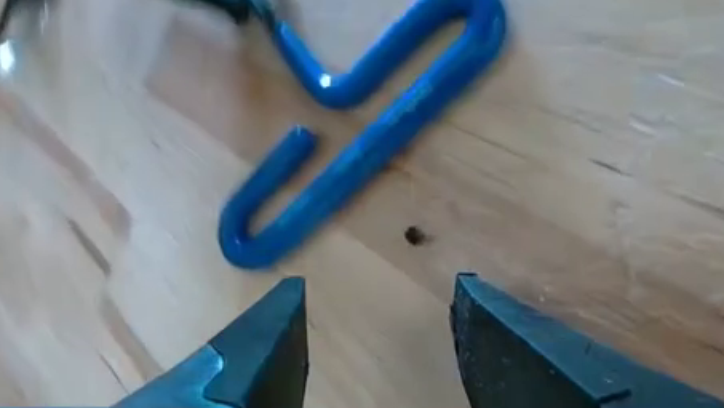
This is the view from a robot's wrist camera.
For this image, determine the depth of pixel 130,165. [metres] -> 0.219 m
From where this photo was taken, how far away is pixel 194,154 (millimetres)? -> 197 mm
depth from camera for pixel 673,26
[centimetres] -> 11.7 cm
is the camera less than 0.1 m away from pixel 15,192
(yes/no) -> no
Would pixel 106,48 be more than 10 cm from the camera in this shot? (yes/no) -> yes
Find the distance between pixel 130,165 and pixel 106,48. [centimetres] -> 6.9 cm
